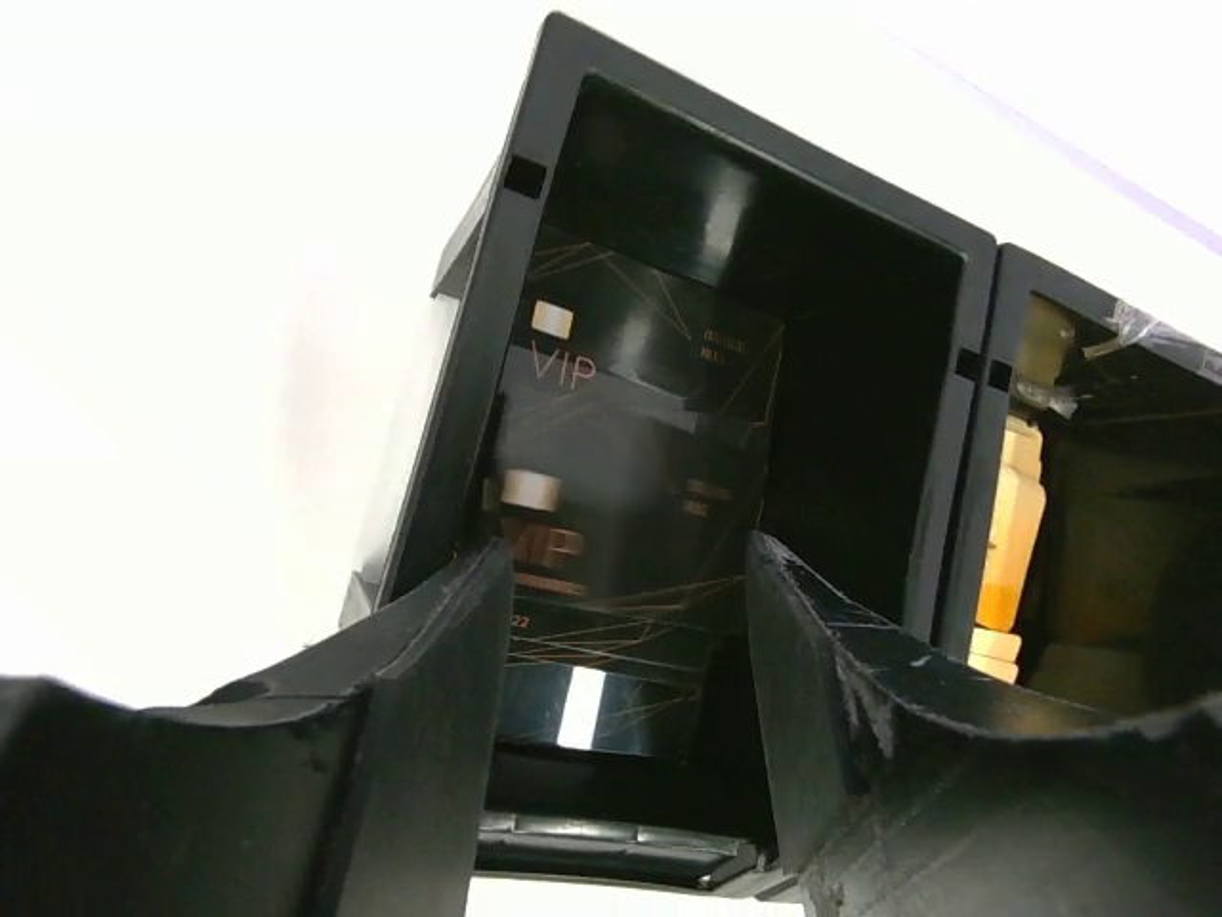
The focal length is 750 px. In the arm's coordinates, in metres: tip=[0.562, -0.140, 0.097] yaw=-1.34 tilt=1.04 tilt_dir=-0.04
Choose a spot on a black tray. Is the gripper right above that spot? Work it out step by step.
Black tray: pixel (468, 365)
Where the gripper would land: (539, 553)
Error right in the image ~ -0.033 m
Error up in the image ~ 0.035 m
Image right, in the arm's axes = (cos(yaw), sin(yaw)) = (cos(-1.34), sin(-1.34)) = (0.229, -0.973)
Image up, in the arm's axes = (-sin(yaw), cos(yaw)) = (0.973, 0.229)
Move = error right * image right + error up * image up = -0.033 * (0.229, -0.973) + 0.035 * (0.973, 0.229) = (0.026, 0.040) m
Goal = tip + move = (0.562, -0.140) + (0.026, 0.040) = (0.588, -0.100) m
Distance to move = sqrt(0.026**2 + 0.040**2) = 0.048 m
Lined up (within 0.02 m)? 0.048 >= 0.02, so no
